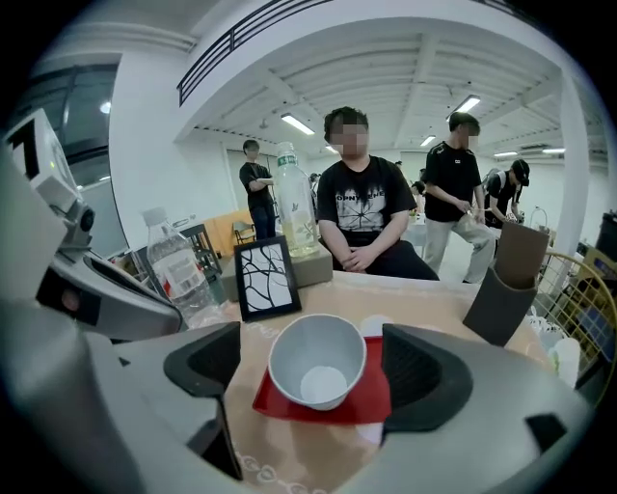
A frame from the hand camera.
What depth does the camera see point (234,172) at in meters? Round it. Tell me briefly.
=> The camera sees point (234,172) at a depth of 2.9 m.
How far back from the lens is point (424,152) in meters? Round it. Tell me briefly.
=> In camera coordinates, point (424,152) has a depth of 3.5 m.
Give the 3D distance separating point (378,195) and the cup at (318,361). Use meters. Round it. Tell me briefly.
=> The direct distance between point (378,195) and the cup at (318,361) works out to 0.7 m.
